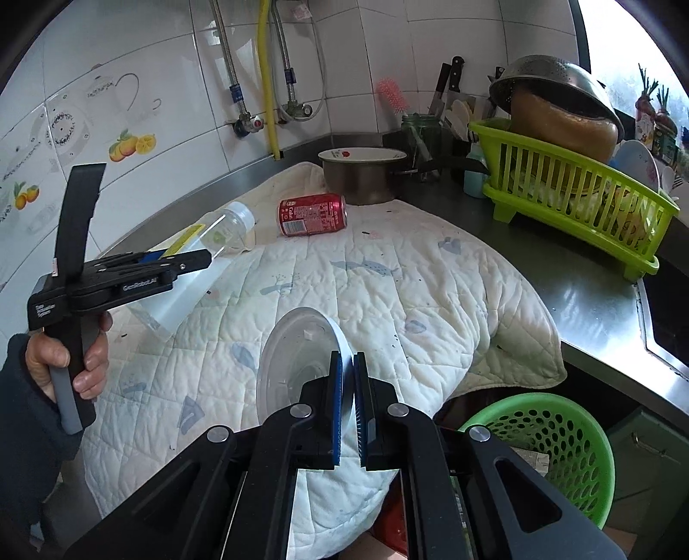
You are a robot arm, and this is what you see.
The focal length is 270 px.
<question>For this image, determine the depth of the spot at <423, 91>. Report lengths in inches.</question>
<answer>23.3 inches</answer>
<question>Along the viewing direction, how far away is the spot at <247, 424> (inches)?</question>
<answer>8.7 inches</answer>
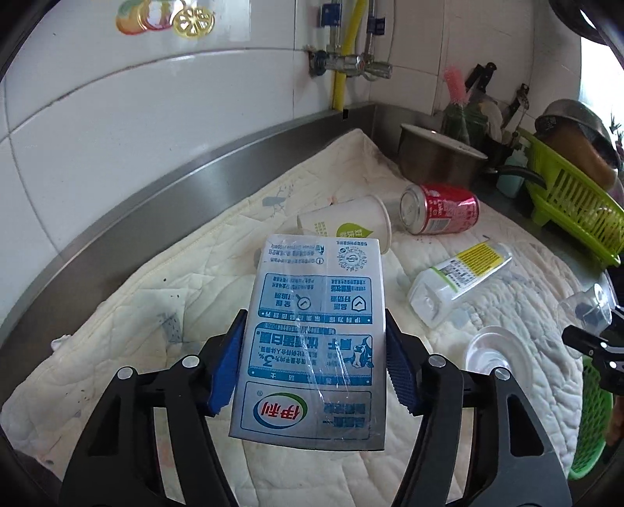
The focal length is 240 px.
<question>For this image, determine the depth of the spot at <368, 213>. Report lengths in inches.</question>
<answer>9.0 inches</answer>
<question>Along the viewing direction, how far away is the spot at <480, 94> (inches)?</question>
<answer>18.8 inches</answer>
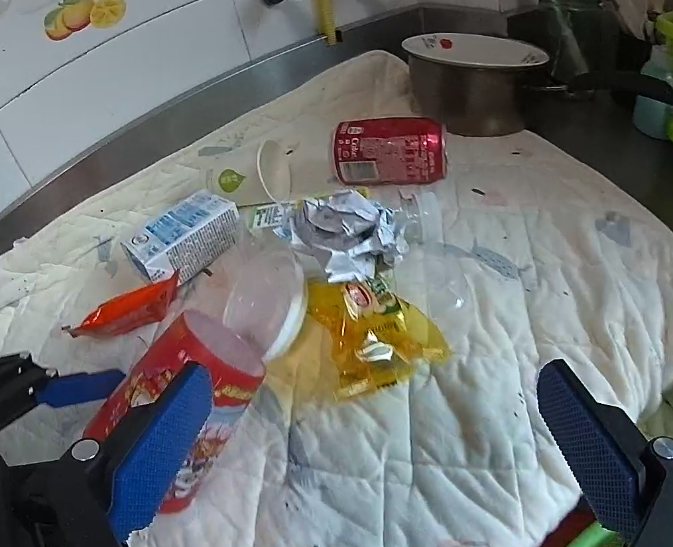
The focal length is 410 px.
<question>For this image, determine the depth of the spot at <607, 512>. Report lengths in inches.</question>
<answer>2.6 inches</answer>
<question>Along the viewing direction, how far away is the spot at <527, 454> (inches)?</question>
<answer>8.0 inches</answer>
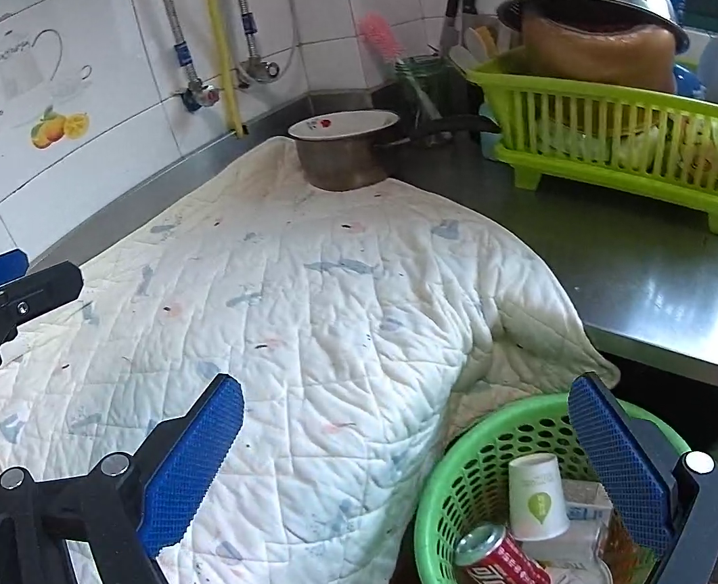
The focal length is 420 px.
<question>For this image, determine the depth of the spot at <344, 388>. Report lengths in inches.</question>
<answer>14.3 inches</answer>
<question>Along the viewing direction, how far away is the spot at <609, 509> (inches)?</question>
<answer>14.0 inches</answer>
